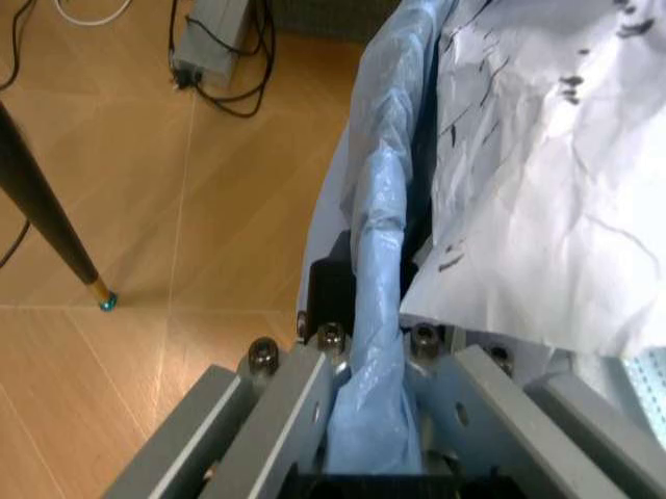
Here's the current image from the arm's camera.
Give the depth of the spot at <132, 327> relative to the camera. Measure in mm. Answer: Approx. 676 millimeters
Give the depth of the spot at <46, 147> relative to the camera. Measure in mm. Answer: Approx. 752 millimeters
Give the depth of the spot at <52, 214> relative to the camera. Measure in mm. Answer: Approx. 453 millimeters
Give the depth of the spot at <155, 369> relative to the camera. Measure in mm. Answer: Approx. 662 millimeters
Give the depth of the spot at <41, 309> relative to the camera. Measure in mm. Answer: Approx. 659 millimeters
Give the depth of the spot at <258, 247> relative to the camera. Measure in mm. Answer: Approx. 757 millimeters
